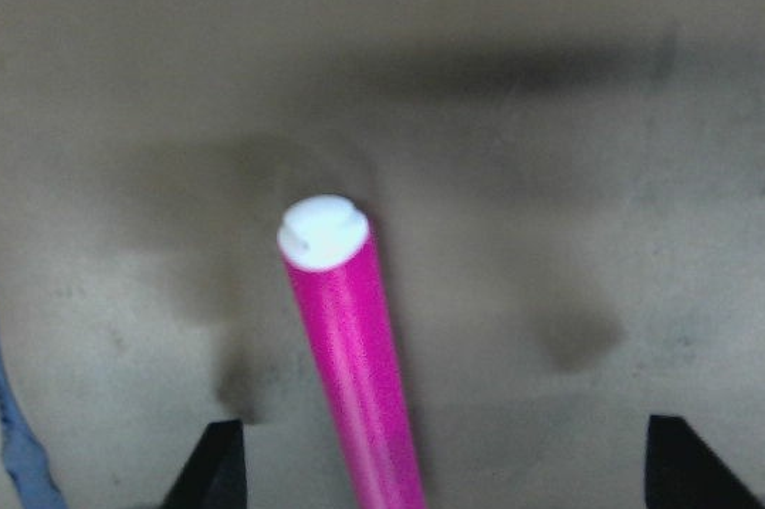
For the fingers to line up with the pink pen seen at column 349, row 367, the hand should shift 2 cm to the left.
